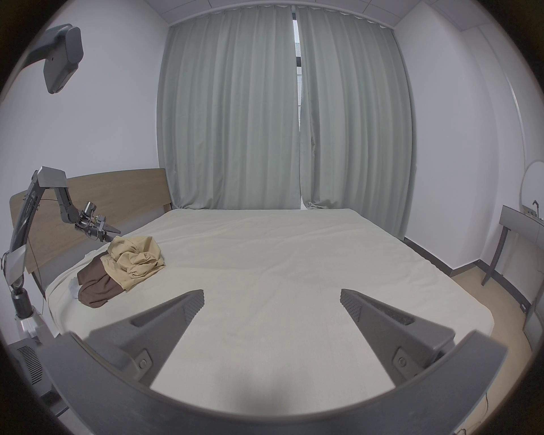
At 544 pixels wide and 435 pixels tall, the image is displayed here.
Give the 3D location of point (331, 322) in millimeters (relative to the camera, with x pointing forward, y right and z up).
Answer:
(320, 156, -274)

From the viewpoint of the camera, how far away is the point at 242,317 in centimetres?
35.4

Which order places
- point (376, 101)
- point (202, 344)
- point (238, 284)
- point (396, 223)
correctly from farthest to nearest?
point (396, 223) > point (376, 101) > point (238, 284) > point (202, 344)

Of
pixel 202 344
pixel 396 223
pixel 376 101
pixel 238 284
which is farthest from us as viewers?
pixel 396 223

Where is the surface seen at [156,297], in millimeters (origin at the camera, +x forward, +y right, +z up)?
(385, -395, -272)

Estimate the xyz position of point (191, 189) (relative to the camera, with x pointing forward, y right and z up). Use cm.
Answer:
(144.2, -85.9, 30.8)

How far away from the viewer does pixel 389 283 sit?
416 millimetres

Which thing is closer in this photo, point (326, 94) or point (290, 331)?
point (290, 331)

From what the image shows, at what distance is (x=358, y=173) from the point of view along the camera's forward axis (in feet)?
4.298

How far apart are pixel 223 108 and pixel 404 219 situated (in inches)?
91.09

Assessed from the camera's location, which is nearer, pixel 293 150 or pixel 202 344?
pixel 202 344

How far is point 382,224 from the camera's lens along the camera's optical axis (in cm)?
140.7

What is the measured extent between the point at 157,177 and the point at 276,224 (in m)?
1.308

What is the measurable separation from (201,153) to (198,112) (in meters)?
0.430

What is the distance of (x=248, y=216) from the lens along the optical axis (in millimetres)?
1232

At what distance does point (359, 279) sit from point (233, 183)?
1.326m

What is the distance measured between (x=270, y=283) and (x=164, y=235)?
80.6 cm

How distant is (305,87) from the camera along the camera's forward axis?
1075 millimetres

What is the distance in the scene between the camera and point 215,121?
1198 mm

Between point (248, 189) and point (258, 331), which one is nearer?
point (258, 331)

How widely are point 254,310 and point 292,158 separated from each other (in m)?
1.270

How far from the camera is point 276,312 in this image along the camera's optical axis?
366 mm

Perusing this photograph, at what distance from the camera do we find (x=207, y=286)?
466mm
